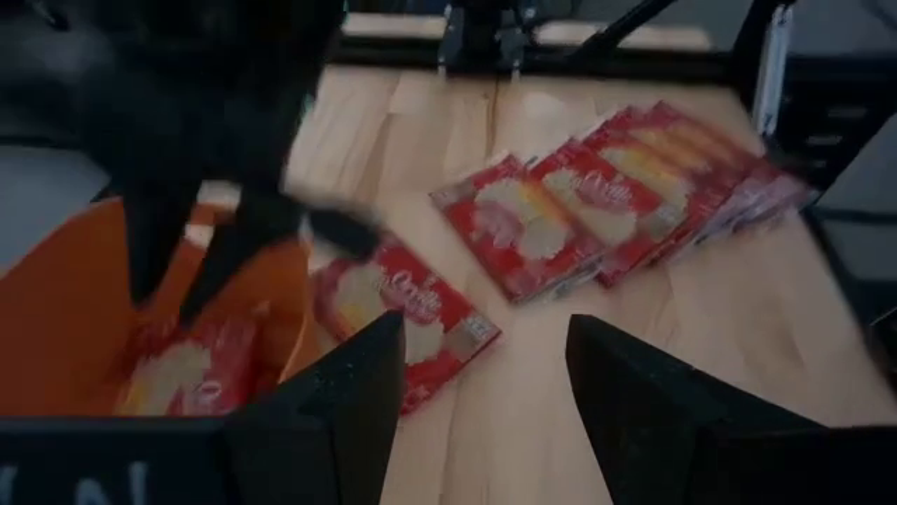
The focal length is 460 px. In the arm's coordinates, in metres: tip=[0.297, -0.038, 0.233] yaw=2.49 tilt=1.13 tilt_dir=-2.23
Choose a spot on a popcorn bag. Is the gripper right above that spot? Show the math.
Popcorn bag: at (390, 282)
Going straight down, the gripper lands: below the image
Error right in the image ≈ -0.065 m
Error up in the image ≈ 0.208 m
Image right, in the arm's axes = (cos(yaw), sin(yaw)) = (cos(2.49), sin(2.49)) = (-0.795, 0.606)
Image up, in the arm's axes = (-sin(yaw), cos(yaw)) = (-0.606, -0.795)
Move = error right * image right + error up * image up = -0.065 * (-0.795, 0.606) + 0.208 * (-0.606, -0.795) = (-0.074, -0.205) m
Goal = tip + move = (0.297, -0.038) + (-0.074, -0.205) = (0.223, -0.243) m
Length of the move = sqrt((-0.074)^2 + (-0.205)^2) = 0.218 m
Lined up (within 0.02 m)? 0.218 >= 0.02, so no
